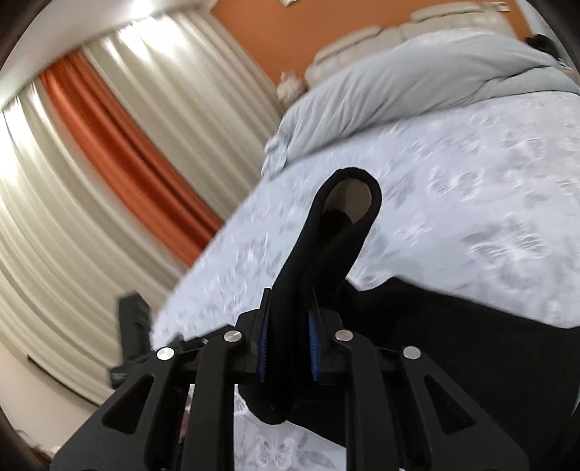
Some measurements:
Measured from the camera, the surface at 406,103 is 0.62 m away.
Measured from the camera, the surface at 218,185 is 1.60 m away.
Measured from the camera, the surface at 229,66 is 1.61 m away.
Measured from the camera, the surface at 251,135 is 1.79 m away.
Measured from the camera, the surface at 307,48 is 1.49 m away.
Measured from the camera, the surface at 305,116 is 0.86 m away.
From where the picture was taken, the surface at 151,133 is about 1.20 m away.
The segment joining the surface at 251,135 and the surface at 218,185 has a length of 0.57 m.
